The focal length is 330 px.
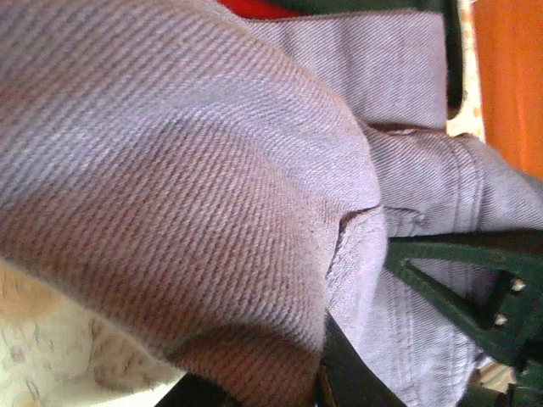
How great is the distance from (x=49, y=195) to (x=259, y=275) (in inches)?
1.65

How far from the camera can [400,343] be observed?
0.192m

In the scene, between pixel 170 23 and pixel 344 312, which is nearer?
pixel 170 23

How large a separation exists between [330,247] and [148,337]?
67 millimetres

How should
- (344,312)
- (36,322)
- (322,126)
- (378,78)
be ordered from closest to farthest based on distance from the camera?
1. (322,126)
2. (344,312)
3. (378,78)
4. (36,322)

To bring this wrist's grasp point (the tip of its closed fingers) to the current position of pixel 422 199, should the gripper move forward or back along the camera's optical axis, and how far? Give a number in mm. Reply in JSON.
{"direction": "forward", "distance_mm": 65}

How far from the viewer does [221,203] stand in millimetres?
70

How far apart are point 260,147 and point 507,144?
76.6 centimetres

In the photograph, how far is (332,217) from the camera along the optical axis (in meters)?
0.114

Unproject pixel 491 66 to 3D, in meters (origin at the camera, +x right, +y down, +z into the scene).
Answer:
(0.475, -0.294, 0.707)

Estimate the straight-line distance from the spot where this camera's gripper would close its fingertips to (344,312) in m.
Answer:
0.042

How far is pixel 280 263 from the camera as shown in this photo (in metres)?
0.070

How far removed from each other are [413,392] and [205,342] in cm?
19.0

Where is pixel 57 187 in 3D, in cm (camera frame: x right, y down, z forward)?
(-4.0, -0.3, 6.1)

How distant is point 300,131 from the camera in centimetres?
9.5

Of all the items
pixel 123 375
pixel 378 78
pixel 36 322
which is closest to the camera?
pixel 378 78

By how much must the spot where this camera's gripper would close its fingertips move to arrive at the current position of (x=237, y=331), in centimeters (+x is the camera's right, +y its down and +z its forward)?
(-0.8, -0.9, -3.3)

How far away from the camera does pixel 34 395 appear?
0.184 m

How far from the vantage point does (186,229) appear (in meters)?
0.066

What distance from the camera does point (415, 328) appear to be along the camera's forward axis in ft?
0.624

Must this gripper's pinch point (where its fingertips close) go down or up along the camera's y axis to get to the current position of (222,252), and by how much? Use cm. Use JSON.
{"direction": "up", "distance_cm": 2.3}

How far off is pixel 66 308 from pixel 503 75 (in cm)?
85.1

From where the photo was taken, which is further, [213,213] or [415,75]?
[415,75]

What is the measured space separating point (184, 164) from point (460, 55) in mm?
411

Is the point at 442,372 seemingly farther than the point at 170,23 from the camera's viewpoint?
Yes

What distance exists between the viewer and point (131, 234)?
0.209 ft

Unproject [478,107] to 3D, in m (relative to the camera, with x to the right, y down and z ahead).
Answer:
(0.414, -0.192, 0.659)
